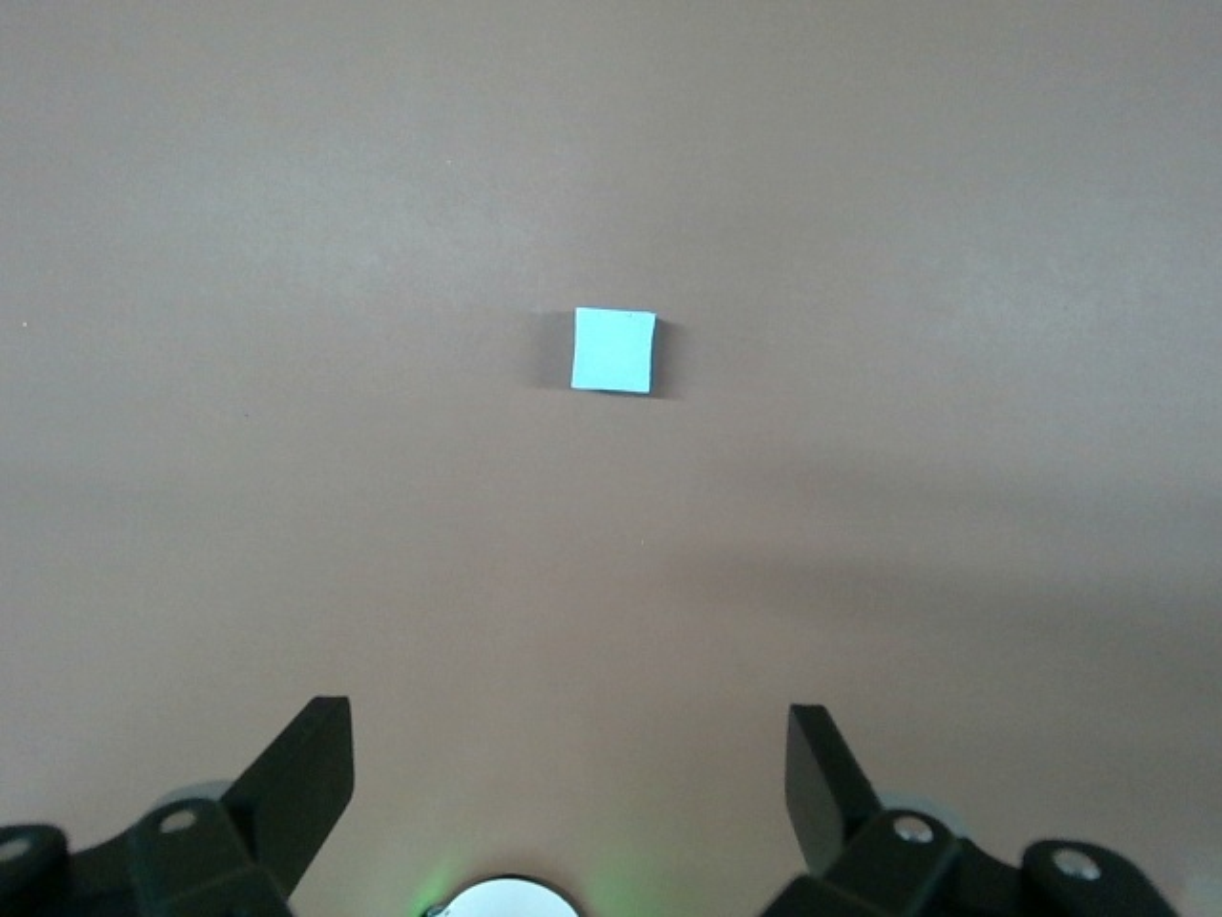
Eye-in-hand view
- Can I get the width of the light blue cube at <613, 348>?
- Around 57 mm
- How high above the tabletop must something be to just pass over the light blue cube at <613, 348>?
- Around 57 mm
